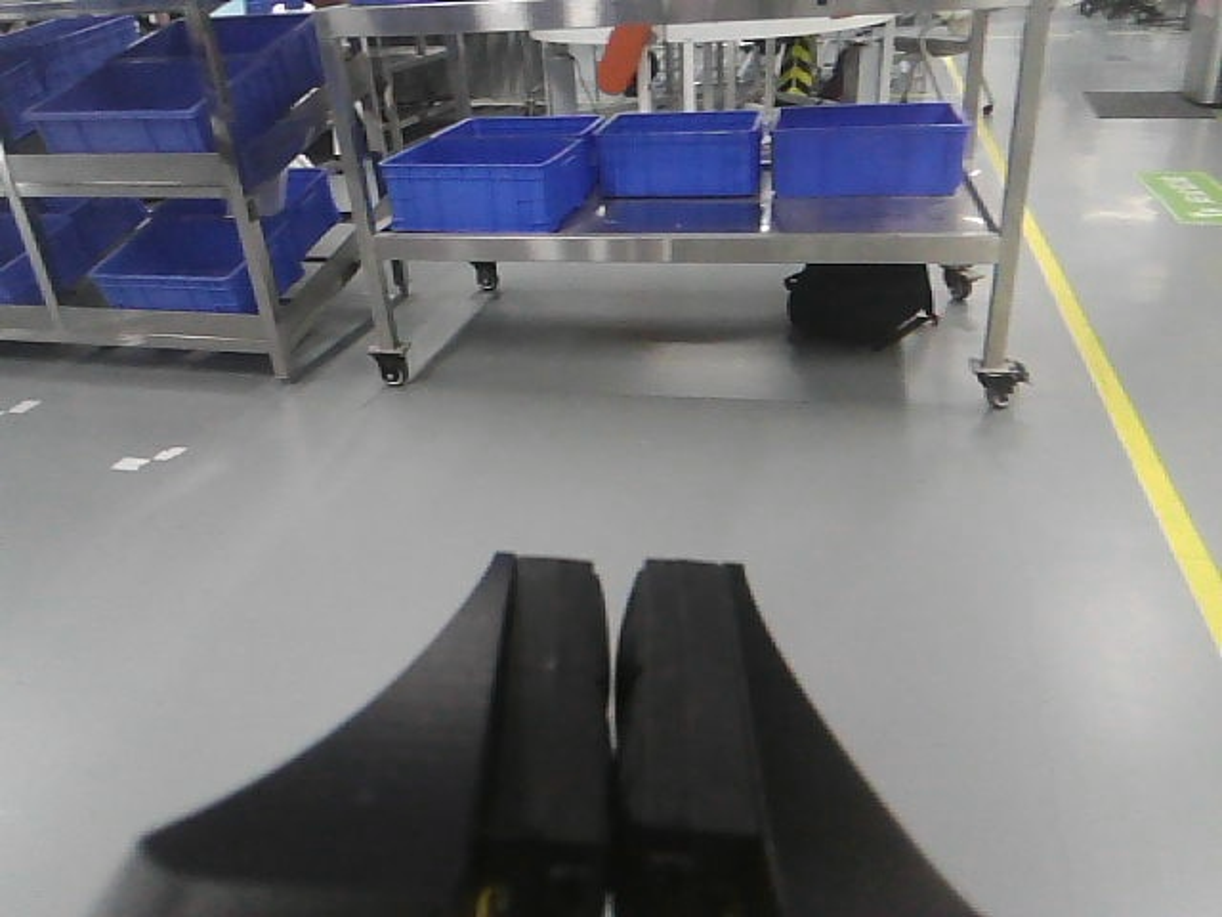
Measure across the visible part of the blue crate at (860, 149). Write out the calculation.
Physical size ≈ 42.2 cm
Edges: (774, 149), (963, 149)
Apparent size = 963 − 774 = 189 px
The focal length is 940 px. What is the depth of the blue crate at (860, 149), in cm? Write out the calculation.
Depth = focal length × physical size ÷ apparent size = 940 × 42.2 ÷ 189 = 209.9 cm
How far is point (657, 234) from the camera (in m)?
2.065
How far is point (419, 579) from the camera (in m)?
1.630
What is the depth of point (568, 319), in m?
2.664
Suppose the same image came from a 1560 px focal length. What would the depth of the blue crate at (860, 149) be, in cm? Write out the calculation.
Depth = focal length × physical size ÷ apparent size = 1560 × 42.2 ÷ 189 = 348.3 cm
